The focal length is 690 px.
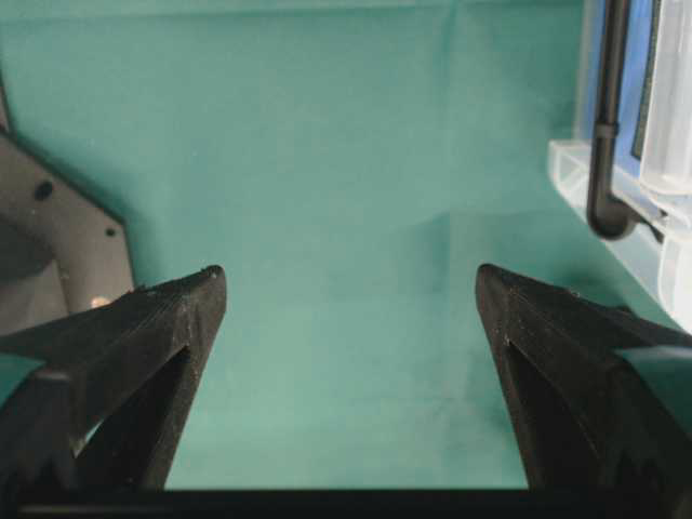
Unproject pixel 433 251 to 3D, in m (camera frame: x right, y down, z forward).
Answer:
(0.057, -0.002, 0.398)

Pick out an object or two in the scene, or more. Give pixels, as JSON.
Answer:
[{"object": "case", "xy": [648, 234]}]

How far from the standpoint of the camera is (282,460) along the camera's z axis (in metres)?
0.459

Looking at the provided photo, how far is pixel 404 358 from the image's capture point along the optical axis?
1.403 ft

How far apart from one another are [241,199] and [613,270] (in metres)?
0.221

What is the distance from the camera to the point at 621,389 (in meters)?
0.091

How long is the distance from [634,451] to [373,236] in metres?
0.307

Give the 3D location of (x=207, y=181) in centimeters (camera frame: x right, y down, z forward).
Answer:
(-7.0, -4.0, 37.8)

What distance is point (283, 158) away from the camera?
37.4 cm

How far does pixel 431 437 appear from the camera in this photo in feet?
1.490

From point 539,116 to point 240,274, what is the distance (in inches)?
7.40

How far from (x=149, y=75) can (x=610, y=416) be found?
1.035ft

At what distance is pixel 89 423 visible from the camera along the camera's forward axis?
0.323 ft

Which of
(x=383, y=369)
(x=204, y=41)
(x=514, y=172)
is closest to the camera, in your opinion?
(x=204, y=41)

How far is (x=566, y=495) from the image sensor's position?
86 millimetres

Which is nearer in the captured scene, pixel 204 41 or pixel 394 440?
pixel 204 41

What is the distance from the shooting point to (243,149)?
0.371 metres

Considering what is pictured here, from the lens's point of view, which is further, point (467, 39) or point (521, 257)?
point (521, 257)
